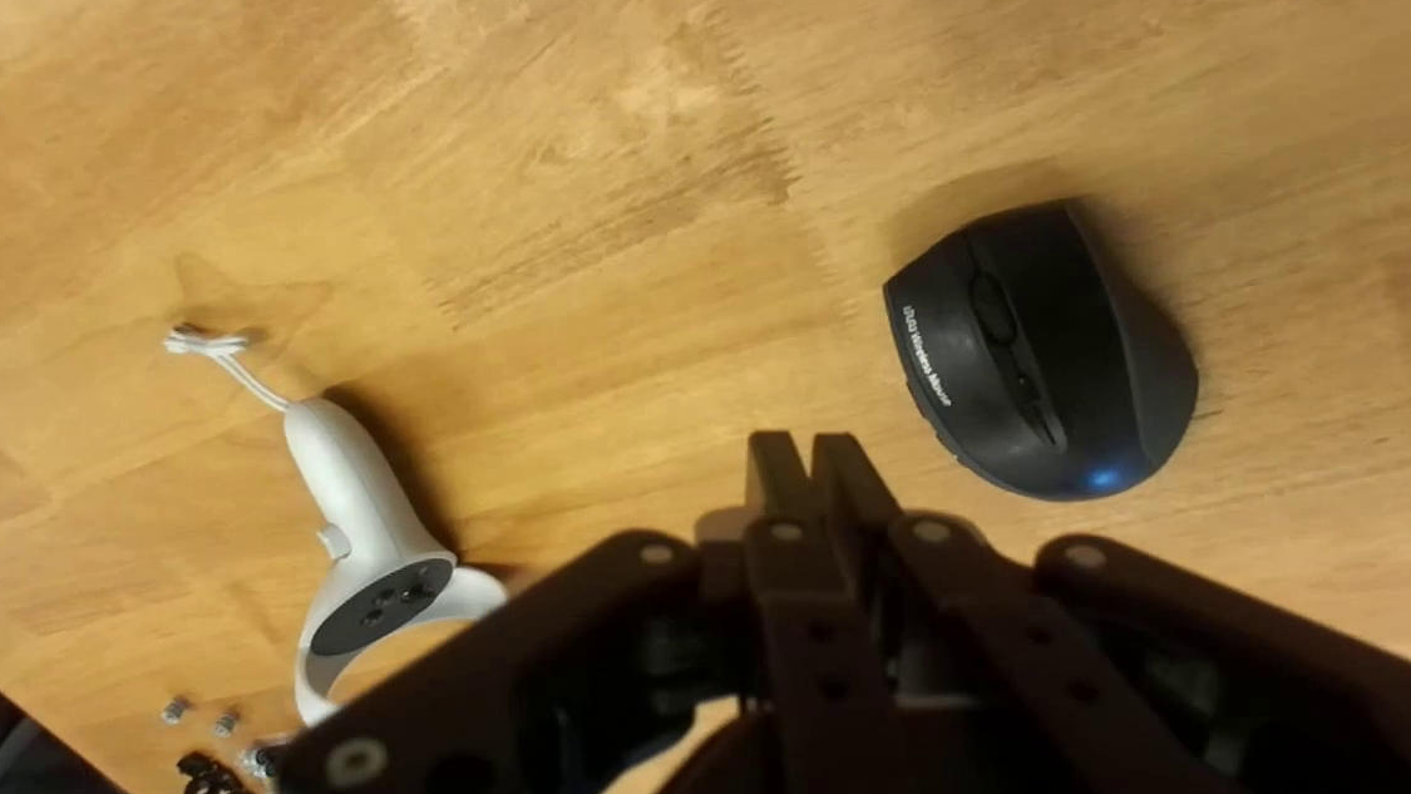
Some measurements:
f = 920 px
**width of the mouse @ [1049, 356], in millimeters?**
Approx. 66 millimeters.

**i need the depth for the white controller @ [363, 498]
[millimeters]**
Approx. 356 millimeters.

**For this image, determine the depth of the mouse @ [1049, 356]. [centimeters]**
Approx. 24.4 centimeters.

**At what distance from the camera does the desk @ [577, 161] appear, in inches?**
Approx. 11.1 inches.

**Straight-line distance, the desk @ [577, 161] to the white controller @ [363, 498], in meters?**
Approx. 0.160 meters.

